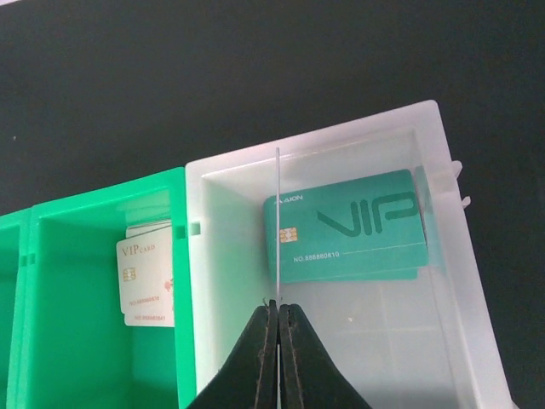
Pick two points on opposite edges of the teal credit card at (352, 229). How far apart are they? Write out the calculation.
Actual size ≈ 5.7 cm
Edge pixels: (351, 180), (354, 279)
Apparent size = sqrt((354 - 351)^2 + (279 - 180)^2) = 99 px
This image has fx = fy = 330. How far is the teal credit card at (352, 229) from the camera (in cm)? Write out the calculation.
Distance from the camera = focal length * actual size / apparent size = 330 * 5.7 / 99 = 19.0 cm
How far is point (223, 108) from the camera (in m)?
0.27
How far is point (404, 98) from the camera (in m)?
0.21
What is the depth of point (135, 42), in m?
0.32
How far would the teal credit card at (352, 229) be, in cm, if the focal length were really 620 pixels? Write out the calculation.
Distance from the camera = focal length * actual size / apparent size = 620 * 5.7 / 99 = 35.7 cm
